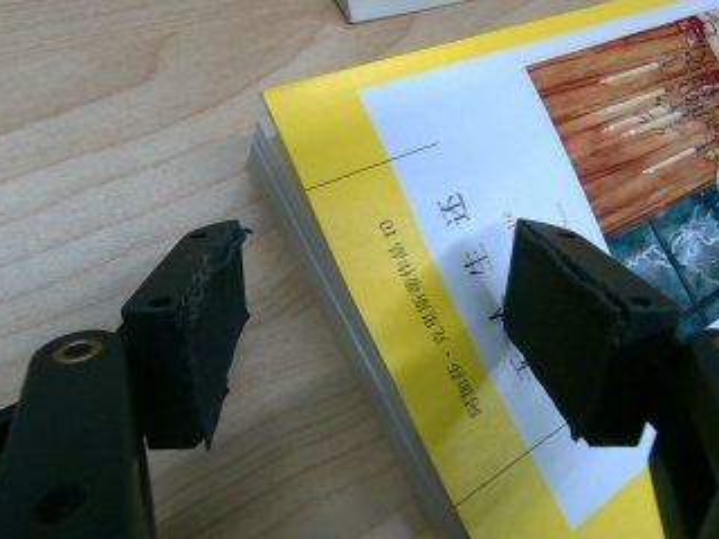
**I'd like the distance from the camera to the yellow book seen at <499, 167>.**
0.109 metres.

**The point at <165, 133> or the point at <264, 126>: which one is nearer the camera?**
The point at <264, 126>.

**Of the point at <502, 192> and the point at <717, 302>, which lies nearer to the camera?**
The point at <502, 192>.

